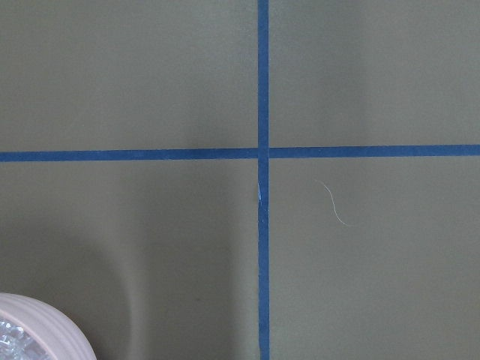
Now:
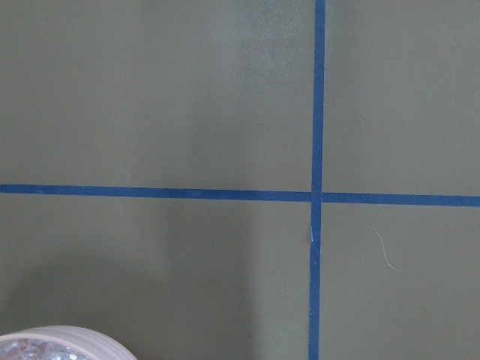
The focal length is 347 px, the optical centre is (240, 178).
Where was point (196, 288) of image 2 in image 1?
[142, 253]
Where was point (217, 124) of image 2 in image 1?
[158, 81]
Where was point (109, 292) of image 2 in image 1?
[53, 260]
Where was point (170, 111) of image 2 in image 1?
[109, 68]
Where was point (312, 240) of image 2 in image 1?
[260, 198]
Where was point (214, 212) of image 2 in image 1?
[158, 173]
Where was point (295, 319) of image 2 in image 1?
[245, 281]
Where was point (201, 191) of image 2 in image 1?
[143, 152]
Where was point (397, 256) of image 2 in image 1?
[348, 211]
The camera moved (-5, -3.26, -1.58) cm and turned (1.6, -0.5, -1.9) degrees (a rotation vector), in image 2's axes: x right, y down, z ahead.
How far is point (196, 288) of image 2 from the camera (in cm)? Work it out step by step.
In image 1: (142, 253)
Lens distortion: small
Corrected for the turn = (142, 253) rotated by (-1.6, 0.5, 1.9) degrees = (142, 260)
Shift in x = 142 − 196 = -54 px
Pixels from centre = 142 − 240 = -98 px
Depth = (focal length × move right − pixels from centre × move ahead) / shift = (347 × (-5) − (-98) × (-1.58)) / (-54) = (-1735 − 154.84) / (-54) = -1889.84 / (-54) = 35.0 cm
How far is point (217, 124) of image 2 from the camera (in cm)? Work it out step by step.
In image 1: (158, 81)
Lens distortion: small
Corrected for the turn = (158, 81) rotated by (-1.6, 0.5, 1.9) degrees = (165, 89)
Shift in x = 165 − 217 = -52 px
Pixels from centre = 165 − 240 = -75 px
Depth = (focal length × move right − pixels from centre × move ahead) / shift = (347 × (-5) − (-75) × (-1.58)) / (-52) = (-1735 − 118.5) / (-52) = -1853.5 / (-52) = 35.6 cm
